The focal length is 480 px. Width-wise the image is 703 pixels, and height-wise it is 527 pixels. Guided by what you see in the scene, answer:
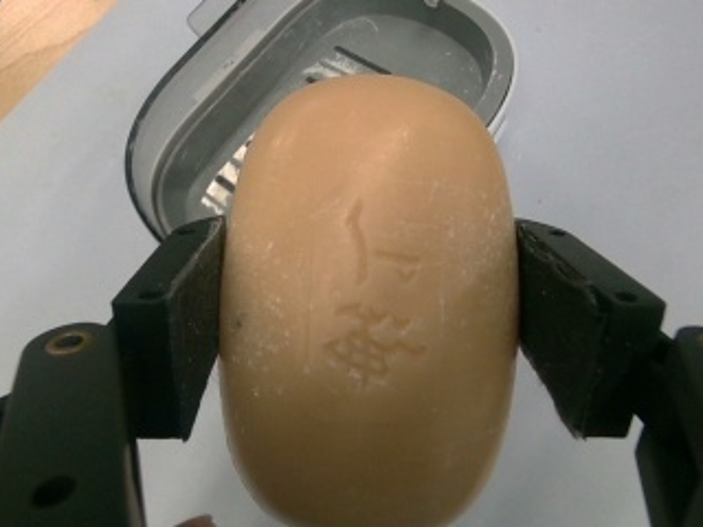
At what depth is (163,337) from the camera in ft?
0.24

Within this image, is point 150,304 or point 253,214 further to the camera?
point 253,214

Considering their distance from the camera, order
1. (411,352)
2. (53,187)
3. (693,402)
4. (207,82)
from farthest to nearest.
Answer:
(53,187)
(207,82)
(411,352)
(693,402)

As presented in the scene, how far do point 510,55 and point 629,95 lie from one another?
0.08m

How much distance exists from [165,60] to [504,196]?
6.80 inches

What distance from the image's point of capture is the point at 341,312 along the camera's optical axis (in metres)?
0.08

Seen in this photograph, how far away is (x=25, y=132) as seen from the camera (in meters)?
0.20

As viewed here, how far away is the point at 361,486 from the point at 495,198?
0.199ft

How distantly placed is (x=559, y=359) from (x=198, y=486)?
14.1 cm

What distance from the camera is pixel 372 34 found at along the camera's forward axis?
177 millimetres

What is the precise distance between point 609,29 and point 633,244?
9.5cm

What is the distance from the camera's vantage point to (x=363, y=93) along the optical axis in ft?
0.32

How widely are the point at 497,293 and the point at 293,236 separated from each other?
4.1 cm

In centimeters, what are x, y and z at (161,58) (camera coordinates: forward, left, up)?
(20.6, 8.4, 9.1)

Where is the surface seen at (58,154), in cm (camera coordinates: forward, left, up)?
(19.5, 12.4, 4.6)

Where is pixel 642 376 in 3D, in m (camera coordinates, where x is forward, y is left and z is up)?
(0.077, -0.046, -0.018)

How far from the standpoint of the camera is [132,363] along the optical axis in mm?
74

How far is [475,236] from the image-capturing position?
0.09m

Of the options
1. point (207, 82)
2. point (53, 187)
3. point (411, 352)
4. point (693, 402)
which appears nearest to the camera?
point (693, 402)

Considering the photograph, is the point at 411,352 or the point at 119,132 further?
the point at 119,132

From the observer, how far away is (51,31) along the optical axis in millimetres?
224

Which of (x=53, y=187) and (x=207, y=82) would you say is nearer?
(x=207, y=82)

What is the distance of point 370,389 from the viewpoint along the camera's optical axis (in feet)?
0.27
